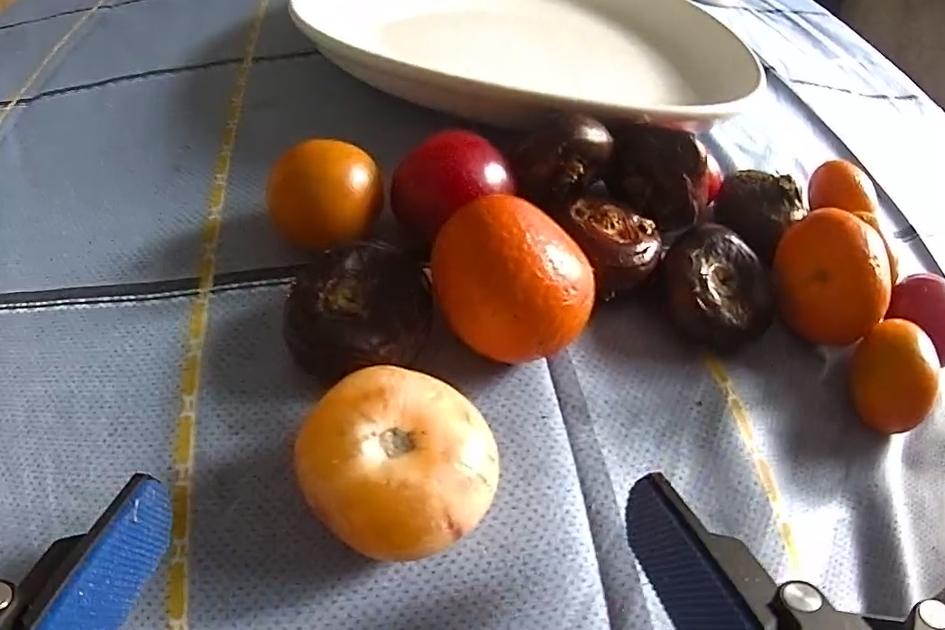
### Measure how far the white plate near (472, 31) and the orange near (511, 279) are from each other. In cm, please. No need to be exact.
I get 22 centimeters.

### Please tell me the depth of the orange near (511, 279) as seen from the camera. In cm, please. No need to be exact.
I'd estimate 13 centimeters.

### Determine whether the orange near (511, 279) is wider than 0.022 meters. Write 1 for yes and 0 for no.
1

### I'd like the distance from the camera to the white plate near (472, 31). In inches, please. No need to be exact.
That's 11 inches.

